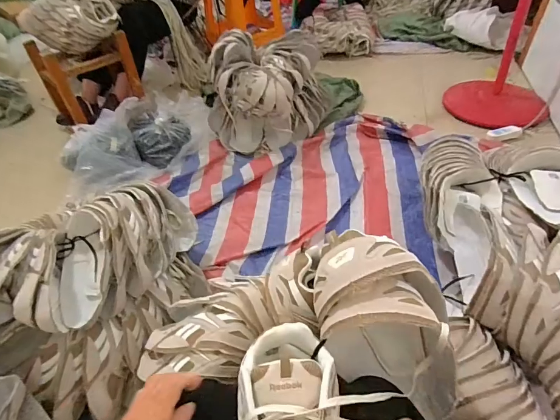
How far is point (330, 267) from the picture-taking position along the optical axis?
45.5 centimetres

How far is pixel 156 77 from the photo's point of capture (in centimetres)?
188.9

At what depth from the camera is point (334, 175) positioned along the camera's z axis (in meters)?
1.216

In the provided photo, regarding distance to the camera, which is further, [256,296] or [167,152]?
[167,152]

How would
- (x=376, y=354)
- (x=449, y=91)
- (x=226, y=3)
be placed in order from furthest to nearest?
(x=226, y=3)
(x=449, y=91)
(x=376, y=354)

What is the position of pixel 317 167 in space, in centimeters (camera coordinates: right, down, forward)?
(13.1, -14.9, 123.0)

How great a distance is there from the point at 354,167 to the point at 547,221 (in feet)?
1.868

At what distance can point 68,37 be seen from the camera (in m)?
1.280

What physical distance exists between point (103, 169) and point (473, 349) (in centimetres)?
113.1

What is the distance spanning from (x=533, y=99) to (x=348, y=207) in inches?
34.33

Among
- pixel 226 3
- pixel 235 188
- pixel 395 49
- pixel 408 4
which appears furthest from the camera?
pixel 408 4

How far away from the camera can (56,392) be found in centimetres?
66.6

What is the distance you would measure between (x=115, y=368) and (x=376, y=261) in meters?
0.583

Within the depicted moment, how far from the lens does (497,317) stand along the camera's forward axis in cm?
60.2

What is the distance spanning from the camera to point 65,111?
1.350 m

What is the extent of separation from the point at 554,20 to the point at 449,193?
1.114 meters

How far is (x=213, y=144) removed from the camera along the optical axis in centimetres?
135.6

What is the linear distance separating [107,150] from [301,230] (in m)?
0.706

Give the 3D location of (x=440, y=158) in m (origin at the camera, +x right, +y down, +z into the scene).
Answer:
(0.446, -0.145, 0.973)

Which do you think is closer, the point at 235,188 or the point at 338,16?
the point at 235,188

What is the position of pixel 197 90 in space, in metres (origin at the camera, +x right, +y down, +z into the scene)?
(-0.409, -0.593, 1.735)

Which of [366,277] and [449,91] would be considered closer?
[366,277]

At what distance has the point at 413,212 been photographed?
1042 millimetres
